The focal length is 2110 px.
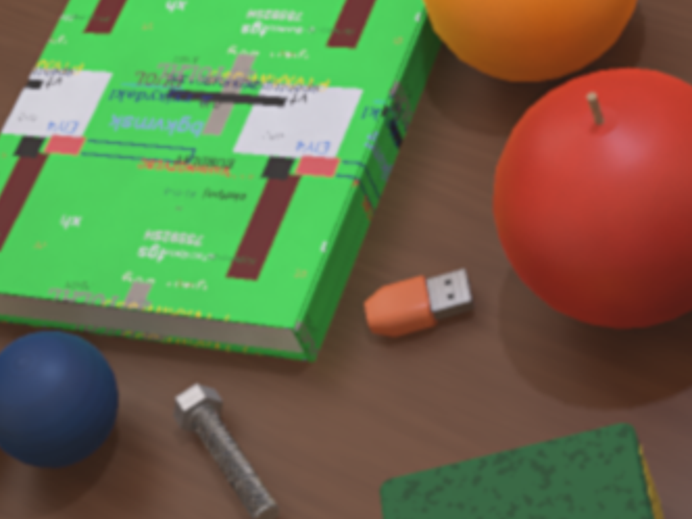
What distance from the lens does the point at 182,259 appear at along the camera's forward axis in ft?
2.074

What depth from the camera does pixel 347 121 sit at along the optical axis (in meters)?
0.646

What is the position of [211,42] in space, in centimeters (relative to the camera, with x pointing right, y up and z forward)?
(-4.4, 7.0, 68.5)

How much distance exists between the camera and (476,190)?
2.091 feet

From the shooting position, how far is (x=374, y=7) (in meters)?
0.673

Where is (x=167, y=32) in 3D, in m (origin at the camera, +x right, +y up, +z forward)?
(-0.059, 0.075, 0.695)

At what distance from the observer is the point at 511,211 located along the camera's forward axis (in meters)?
0.561

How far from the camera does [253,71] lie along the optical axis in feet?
2.203

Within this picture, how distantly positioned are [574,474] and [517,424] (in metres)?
0.062

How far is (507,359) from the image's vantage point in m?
0.596

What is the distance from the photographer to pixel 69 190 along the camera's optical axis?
66.4 centimetres

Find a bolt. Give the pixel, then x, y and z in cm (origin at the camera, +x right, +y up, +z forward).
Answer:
(224,451), at (-3.4, -5.4, 59.4)
